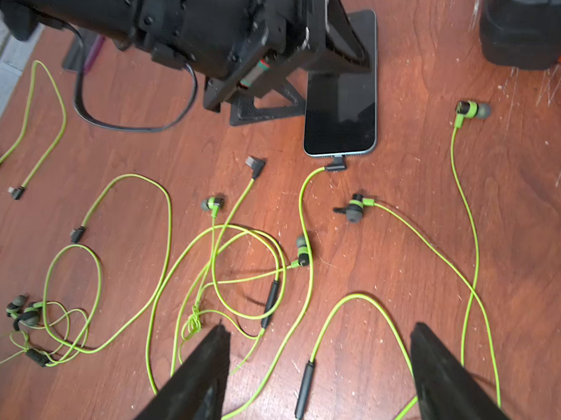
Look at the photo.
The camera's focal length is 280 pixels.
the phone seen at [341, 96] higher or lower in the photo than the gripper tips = higher
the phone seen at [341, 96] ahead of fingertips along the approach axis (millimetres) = 214
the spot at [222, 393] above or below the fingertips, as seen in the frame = below
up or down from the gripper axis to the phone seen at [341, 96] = up
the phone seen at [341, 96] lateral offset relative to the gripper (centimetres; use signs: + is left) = -1.7
